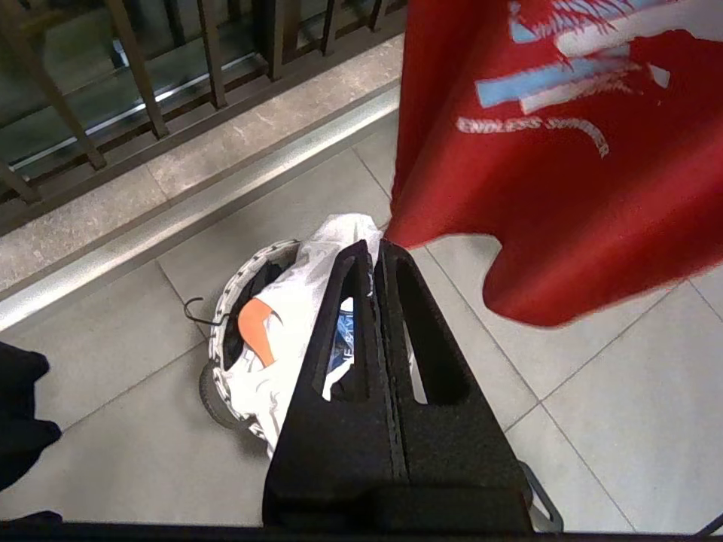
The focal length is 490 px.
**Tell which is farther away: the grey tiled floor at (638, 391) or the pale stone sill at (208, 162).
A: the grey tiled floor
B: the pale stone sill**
A: the grey tiled floor

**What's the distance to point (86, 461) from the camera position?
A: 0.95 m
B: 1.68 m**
A: 0.95 m

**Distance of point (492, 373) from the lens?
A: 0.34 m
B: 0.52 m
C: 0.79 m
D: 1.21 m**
D: 1.21 m

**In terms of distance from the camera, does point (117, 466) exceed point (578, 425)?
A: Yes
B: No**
B: No

